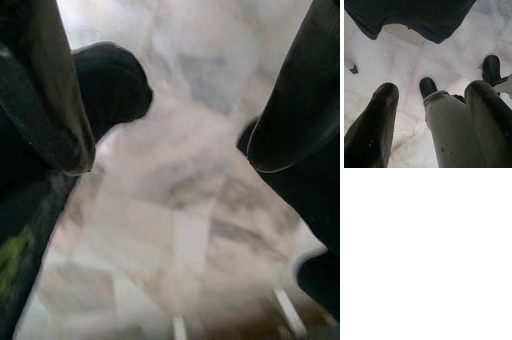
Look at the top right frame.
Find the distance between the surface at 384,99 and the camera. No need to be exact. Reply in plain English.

The distance from the camera to the surface at 384,99 is 8 cm.

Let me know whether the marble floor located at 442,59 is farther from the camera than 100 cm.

no

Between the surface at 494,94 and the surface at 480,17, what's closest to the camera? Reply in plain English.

In the comparison between the surface at 494,94 and the surface at 480,17, the closer to the camera is the surface at 494,94.

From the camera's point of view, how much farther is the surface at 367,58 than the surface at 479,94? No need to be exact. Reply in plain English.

The difference in camera distance, the surface at 367,58 minus the surface at 479,94, is 47 cm.

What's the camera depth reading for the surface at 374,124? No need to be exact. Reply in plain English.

The estimated depth of the surface at 374,124 from the camera is 6 cm.

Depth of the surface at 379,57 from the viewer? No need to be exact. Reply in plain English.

The z-distance from the camera to the surface at 379,57 is 55 cm.

